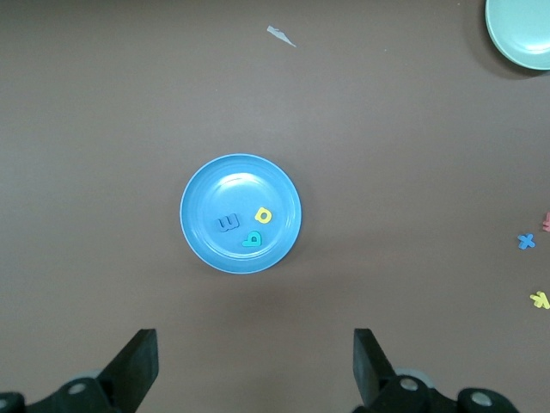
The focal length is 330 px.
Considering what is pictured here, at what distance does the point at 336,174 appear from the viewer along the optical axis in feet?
1.85

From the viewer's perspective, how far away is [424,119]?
0.56 metres

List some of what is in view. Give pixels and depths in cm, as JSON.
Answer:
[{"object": "blue plate", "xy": [223, 185], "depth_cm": 55.7}]

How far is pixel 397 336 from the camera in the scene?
0.59 m

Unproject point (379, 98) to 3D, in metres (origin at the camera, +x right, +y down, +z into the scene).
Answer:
(0.169, -0.186, 0.552)

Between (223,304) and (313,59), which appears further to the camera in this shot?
(223,304)

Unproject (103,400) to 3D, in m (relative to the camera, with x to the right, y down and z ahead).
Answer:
(-0.051, 0.056, 0.097)

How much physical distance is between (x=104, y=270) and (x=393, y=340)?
523 millimetres

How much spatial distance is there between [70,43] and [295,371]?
2.210ft

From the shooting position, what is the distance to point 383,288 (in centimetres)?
58.4

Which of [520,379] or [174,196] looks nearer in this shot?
[174,196]

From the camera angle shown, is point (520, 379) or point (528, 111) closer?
point (528, 111)

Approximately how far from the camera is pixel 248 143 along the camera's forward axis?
1.826ft

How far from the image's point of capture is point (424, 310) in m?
0.59

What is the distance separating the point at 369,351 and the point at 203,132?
491 mm

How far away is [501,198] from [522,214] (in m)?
0.05

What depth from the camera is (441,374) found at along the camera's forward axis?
1.971 ft

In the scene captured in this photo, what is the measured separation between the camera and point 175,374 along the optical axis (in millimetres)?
594
